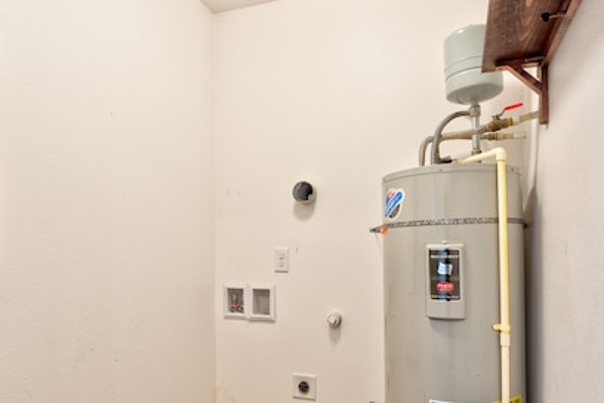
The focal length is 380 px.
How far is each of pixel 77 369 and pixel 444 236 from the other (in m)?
1.32

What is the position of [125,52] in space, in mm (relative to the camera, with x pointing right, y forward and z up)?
(-710, 1607, 585)

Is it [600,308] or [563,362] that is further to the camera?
[563,362]

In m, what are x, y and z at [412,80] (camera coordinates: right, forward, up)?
(0.51, 1.82, 0.54)

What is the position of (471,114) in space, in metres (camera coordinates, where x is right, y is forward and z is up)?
(0.65, 1.51, 0.32)

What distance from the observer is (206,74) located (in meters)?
2.13

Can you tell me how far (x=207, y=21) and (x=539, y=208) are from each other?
186 cm

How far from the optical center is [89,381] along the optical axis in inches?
50.4

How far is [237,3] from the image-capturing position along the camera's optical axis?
213 cm

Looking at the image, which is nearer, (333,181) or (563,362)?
(563,362)

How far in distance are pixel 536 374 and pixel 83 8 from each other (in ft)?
6.66

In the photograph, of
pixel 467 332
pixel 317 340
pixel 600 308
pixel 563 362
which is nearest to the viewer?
pixel 600 308

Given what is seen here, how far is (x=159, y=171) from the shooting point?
5.67 feet

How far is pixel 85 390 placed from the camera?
126 cm

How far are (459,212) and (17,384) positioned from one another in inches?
57.0

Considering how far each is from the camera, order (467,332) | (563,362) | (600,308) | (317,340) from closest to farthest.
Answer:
(600,308) → (563,362) → (467,332) → (317,340)

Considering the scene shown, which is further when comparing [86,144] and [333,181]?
[333,181]

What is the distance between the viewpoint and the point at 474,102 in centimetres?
149

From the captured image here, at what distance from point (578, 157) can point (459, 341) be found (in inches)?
25.0

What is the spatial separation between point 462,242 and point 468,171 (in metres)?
0.23

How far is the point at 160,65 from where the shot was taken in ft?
5.90

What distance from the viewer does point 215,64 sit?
219 cm

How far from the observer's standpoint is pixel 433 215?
126 centimetres
